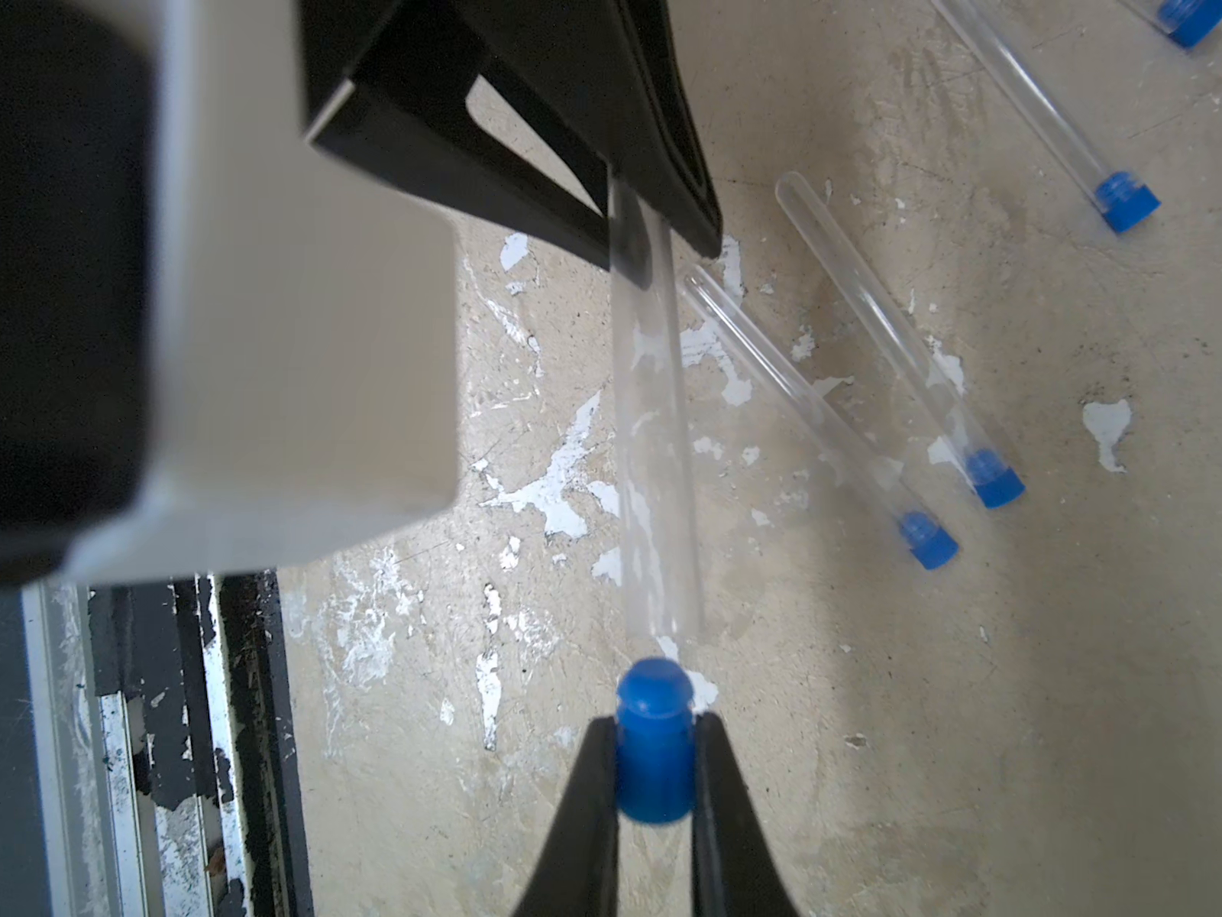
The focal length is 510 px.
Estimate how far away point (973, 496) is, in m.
0.227
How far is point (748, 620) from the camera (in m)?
0.229
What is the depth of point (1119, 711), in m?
0.223
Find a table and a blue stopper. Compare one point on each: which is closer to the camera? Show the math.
Table: at (894, 688), depth ≈ 22.6 cm
Blue stopper: at (654, 782), depth ≈ 8.3 cm
Depths: 8.3 < 22.6
Closer to the camera: blue stopper
